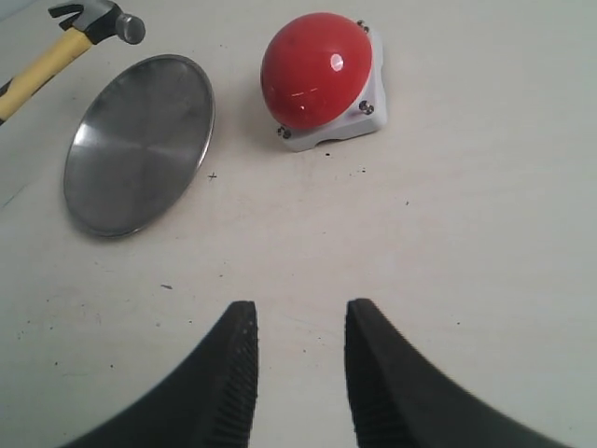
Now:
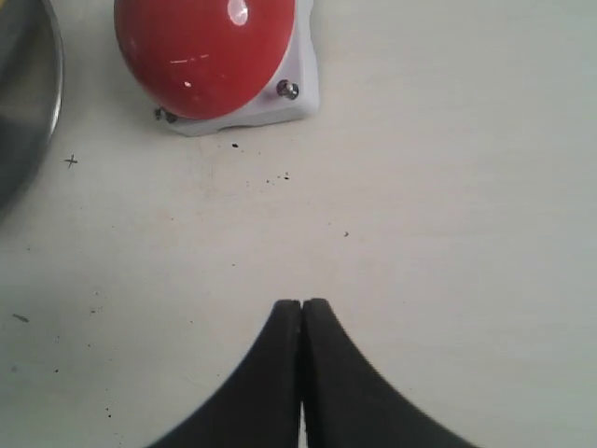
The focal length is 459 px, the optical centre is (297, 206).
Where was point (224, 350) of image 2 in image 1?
[316, 294]
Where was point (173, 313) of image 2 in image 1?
[279, 271]
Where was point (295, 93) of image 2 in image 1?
[371, 111]
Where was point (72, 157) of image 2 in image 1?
[213, 174]
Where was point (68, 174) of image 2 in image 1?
[209, 185]
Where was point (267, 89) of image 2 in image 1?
[352, 107]
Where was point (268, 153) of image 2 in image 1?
[351, 157]
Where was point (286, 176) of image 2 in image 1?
[363, 170]
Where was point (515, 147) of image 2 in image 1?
[525, 137]
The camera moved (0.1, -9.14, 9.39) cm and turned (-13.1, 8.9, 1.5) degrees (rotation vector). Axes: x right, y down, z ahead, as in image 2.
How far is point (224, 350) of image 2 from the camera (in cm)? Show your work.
Match in image 1: (316, 294)
Lens distortion: small
With the camera's turn undone = (316, 294) rotated by (13.1, -8.9, -1.5) degrees = (245, 188)
Disparity in y = 188 - 350 = -162 px
Pixels from centre = 188 - 206 = -18 px
Depth = (focal length × move down - pixels from centre × move ahead) / disparity = (459 × (-9.14) - (-18) × 9.39) / (-162) = (-4195.26 - (-169.02)) / (-162) = -4026.24 / (-162) = 24.9 cm
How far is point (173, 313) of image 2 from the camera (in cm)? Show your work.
Match in image 1: (279, 271)
Lens distortion: small
With the camera's turn undone = (279, 271) rotated by (13.1, -8.9, -1.5) degrees = (207, 167)
Disparity in y = 167 - 313 = -146 px
Pixels from centre = 167 - 206 = -39 px
Depth = (focal length × move down - pixels from centre × move ahead) / disparity = (459 × (-9.14) - (-39) × 9.39) / (-146) = (-4195.26 - (-366.21)) / (-146) = -3829.05 / (-146) = 26.2 cm
